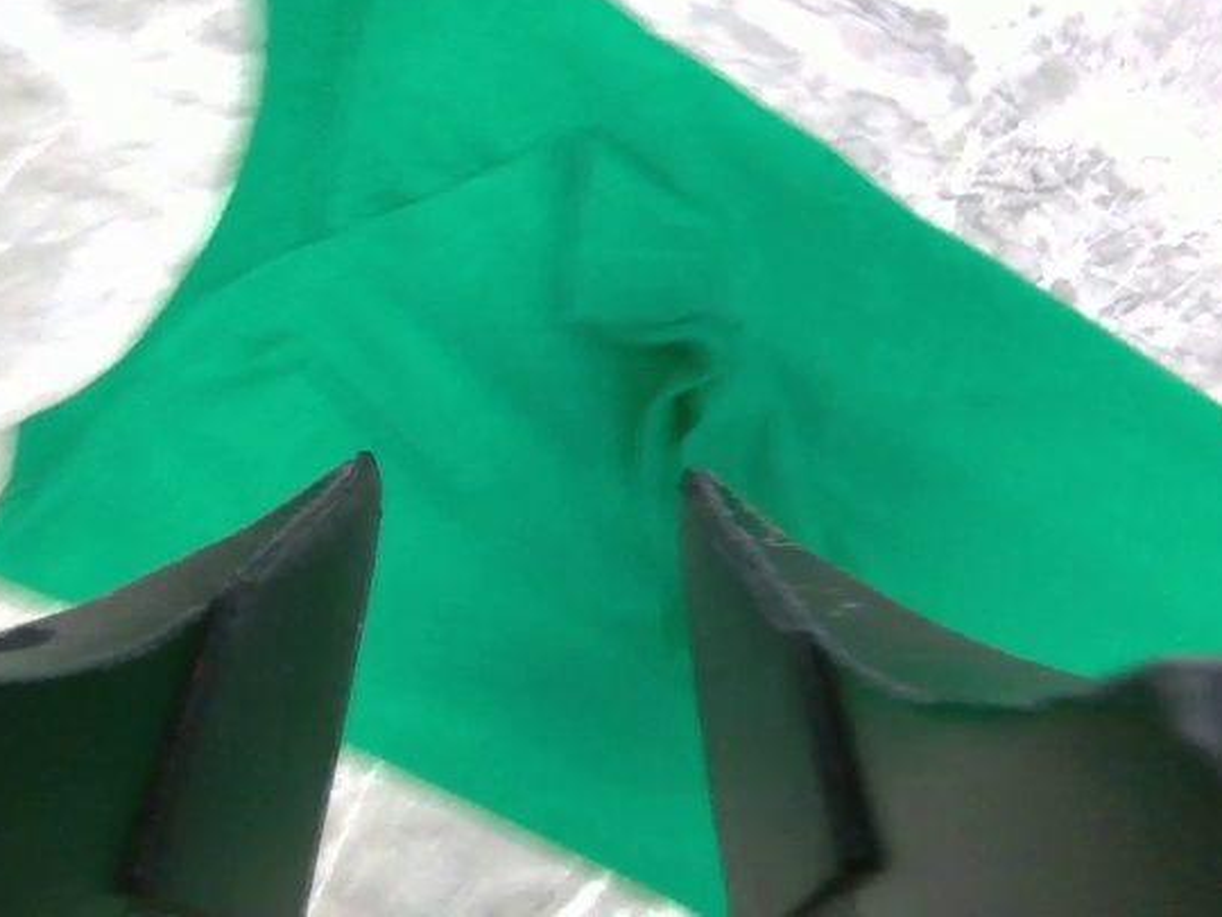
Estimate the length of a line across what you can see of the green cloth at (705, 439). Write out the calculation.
Physical size ~ 22.8 cm
Endpoints: (509, 817), (849, 165)
Size in the image = sqrt((849 - 509)**2 + (817 - 165)**2) = 735 px
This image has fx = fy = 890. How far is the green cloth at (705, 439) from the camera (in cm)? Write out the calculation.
Distance = focal length * physical size / size in the image = 890 * 22.8 / 735 = 27.6 cm
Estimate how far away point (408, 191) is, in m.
0.25
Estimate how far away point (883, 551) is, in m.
0.28
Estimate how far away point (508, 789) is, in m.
0.28
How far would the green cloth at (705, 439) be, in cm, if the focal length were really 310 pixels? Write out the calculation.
Distance = focal length * physical size / size in the image = 310 * 22.8 / 735 = 9.6 cm
